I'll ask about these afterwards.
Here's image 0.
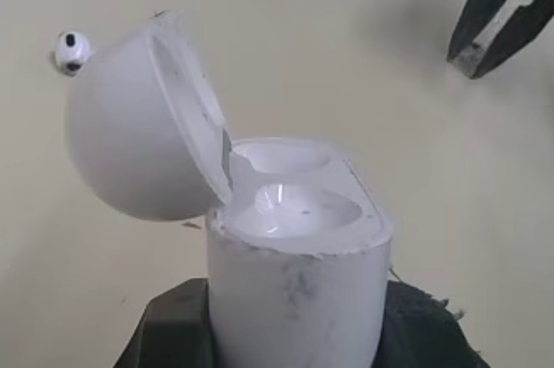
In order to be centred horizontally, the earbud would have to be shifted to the right.
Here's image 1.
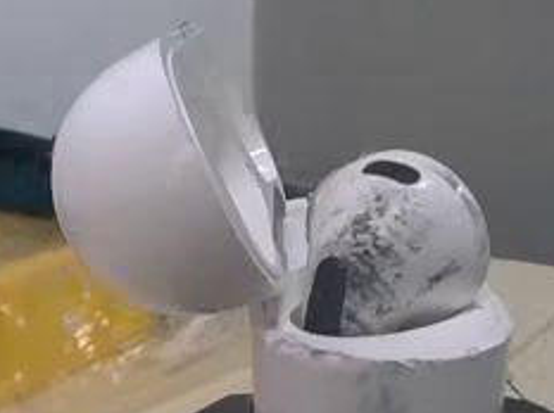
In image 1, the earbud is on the right.
